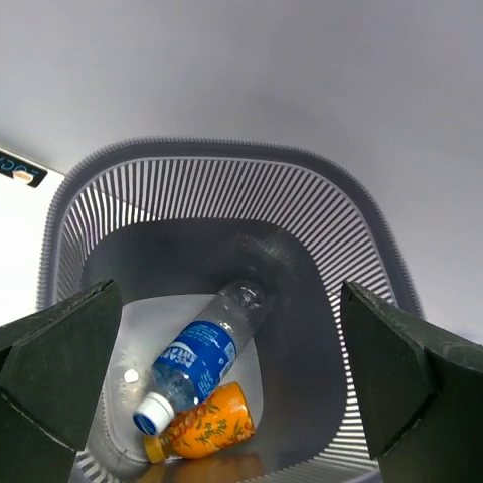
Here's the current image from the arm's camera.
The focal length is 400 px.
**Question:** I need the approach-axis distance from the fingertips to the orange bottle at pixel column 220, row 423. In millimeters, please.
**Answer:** Roughly 35 mm.

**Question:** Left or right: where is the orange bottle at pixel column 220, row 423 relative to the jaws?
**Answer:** Left.

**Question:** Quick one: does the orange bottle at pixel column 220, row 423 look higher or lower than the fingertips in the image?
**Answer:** Lower.

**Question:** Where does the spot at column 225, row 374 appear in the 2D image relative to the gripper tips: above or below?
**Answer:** Below.

